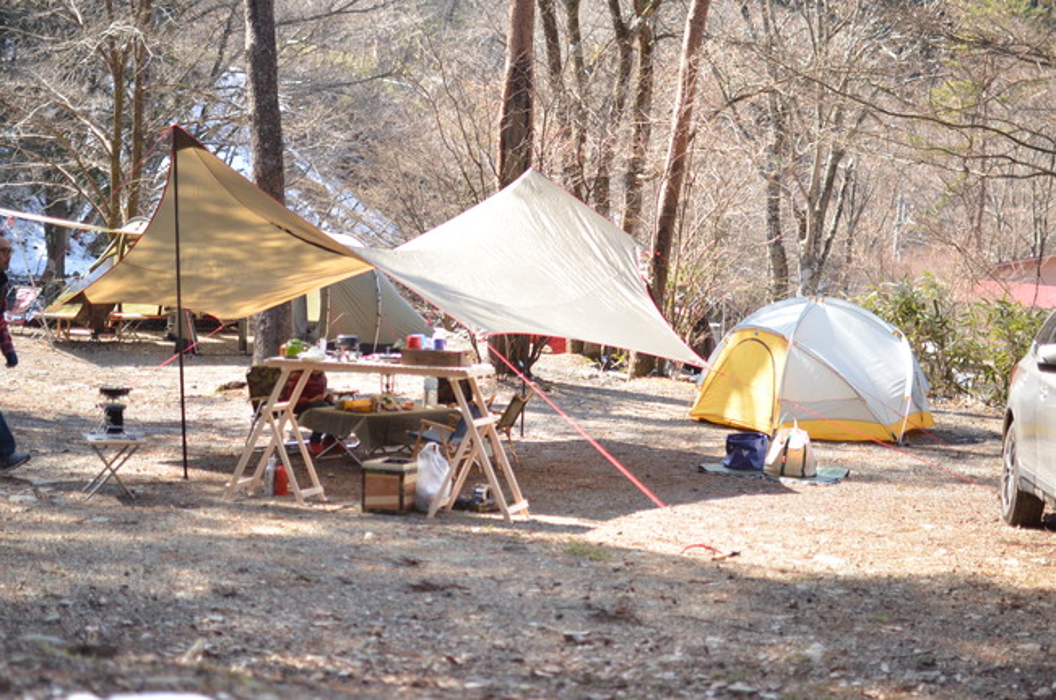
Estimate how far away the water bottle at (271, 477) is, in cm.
751.2
